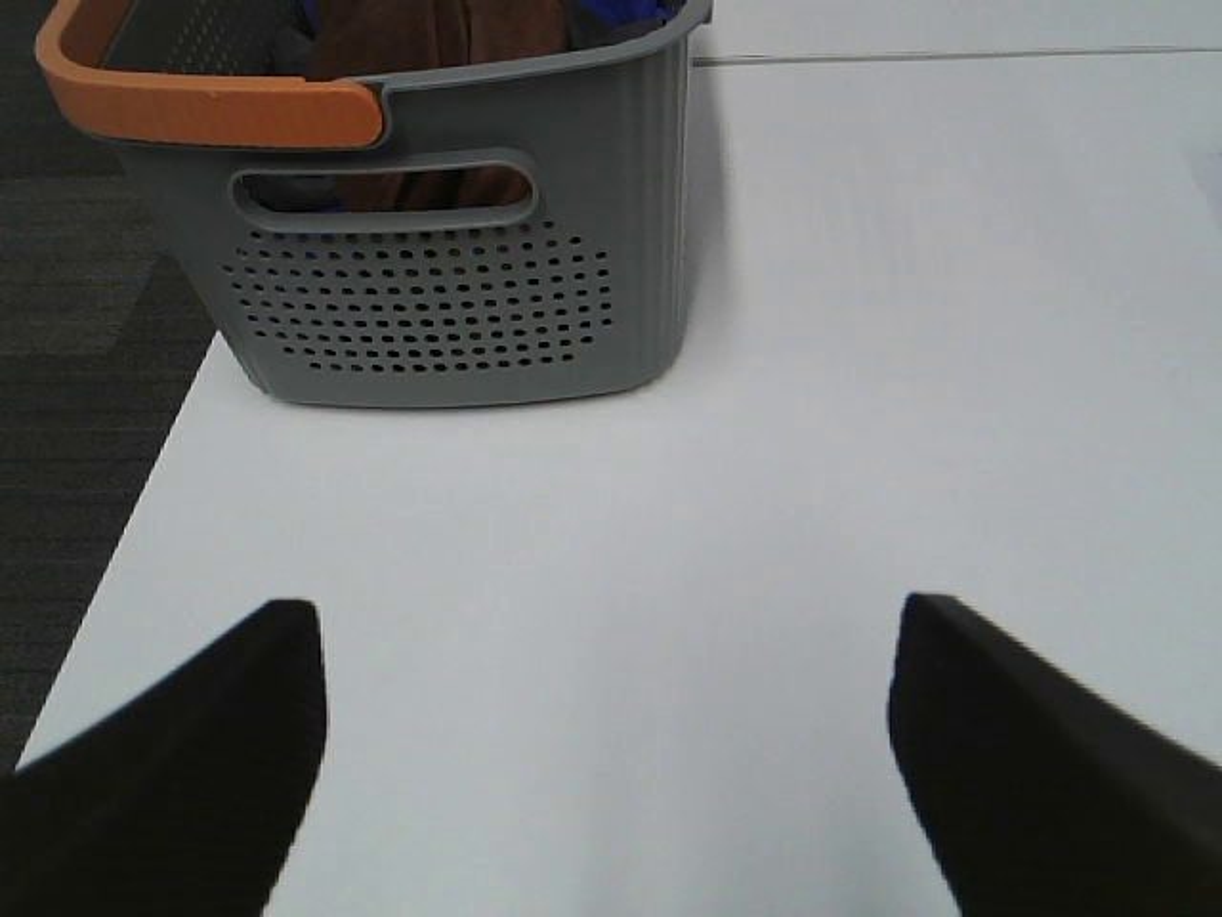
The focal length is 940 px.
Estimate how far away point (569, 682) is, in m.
0.386
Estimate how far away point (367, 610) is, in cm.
41.4
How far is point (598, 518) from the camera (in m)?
0.438
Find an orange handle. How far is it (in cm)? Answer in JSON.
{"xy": [201, 100], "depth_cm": 32.3}
